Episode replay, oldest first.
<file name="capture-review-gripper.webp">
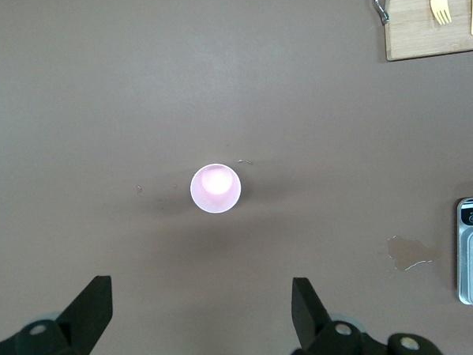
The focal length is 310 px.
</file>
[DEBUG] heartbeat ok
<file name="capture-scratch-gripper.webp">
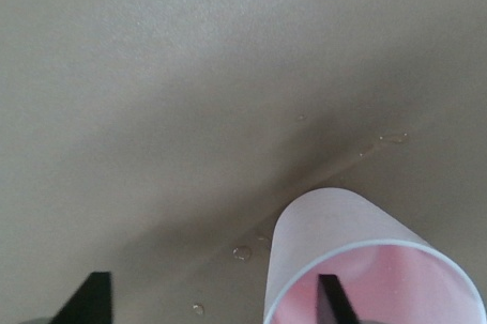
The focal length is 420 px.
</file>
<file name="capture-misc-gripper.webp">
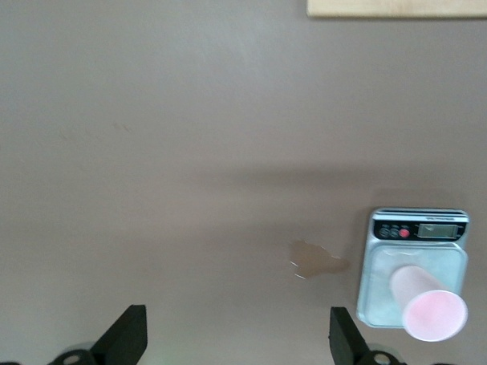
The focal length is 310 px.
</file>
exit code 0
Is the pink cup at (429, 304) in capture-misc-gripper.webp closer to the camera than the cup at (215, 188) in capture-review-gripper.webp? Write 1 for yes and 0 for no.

1

